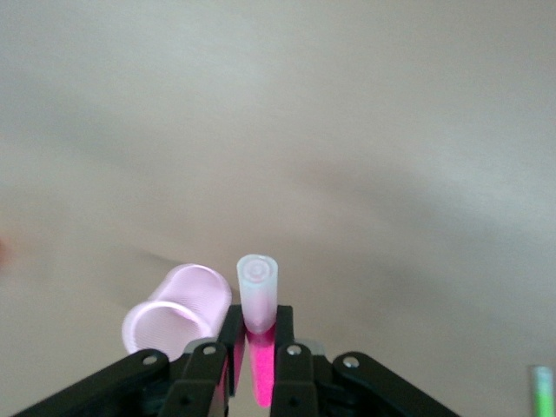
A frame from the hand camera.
How far does the camera sit from point (x=418, y=34), in millimeters? A rough figure will do. Use a full sentence.
The distance between the camera and point (x=418, y=34) comes out to 336mm.
farther from camera: point (x=268, y=220) than point (x=44, y=318)?
no
How do point (x=476, y=88) and point (x=235, y=320) compare, which is closer to the camera? Use a full sentence.
Between point (x=476, y=88) and point (x=235, y=320), the one more in the foreground is point (x=235, y=320).
What is the true 3D distance from point (x=476, y=88) to point (x=44, y=318), in millimeters? A rough figure will do. Use a full sentence.
distance from point (x=476, y=88) to point (x=44, y=318) is roughly 609mm
What's the depth of point (x=499, y=163) in this frame, in millimeters? A rough figure will do. Use a full sentence.
The depth of point (x=499, y=163) is 364mm.
How much distance separates the camera from point (x=488, y=142), in millimeters? A rough figure will do. Use a full sentence.
The scene depth at point (x=488, y=142) is 359mm.
Estimate, in the real 3D scene, the distance from point (x=418, y=34) to point (x=268, y=220). (Unit: millimeters) A rough figure will do. Use a full sentence.
A straight line from point (x=418, y=34) to point (x=268, y=220) would be 252mm long.
